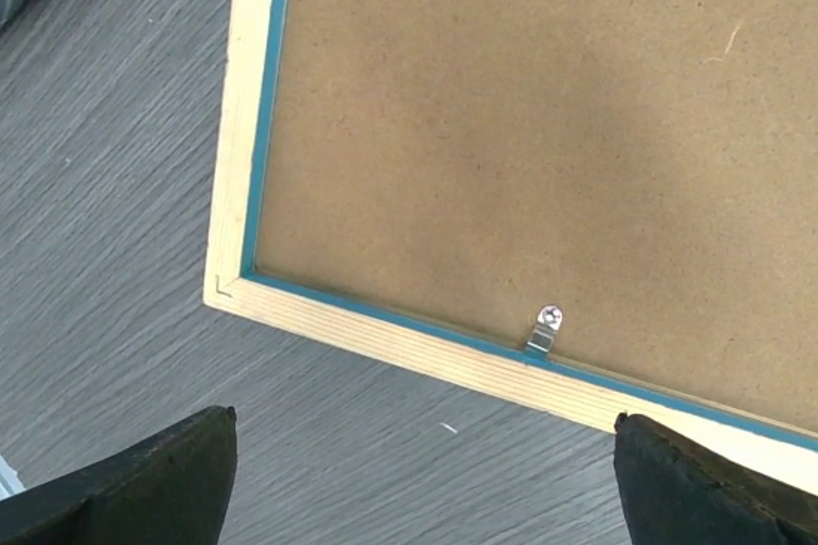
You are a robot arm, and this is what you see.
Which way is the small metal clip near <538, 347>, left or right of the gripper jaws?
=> That's right.
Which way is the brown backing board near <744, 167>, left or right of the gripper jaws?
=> That's right.
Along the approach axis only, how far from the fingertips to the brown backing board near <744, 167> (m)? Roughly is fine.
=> About 0.09 metres, forward only.
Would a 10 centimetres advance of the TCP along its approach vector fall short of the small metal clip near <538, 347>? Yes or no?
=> no
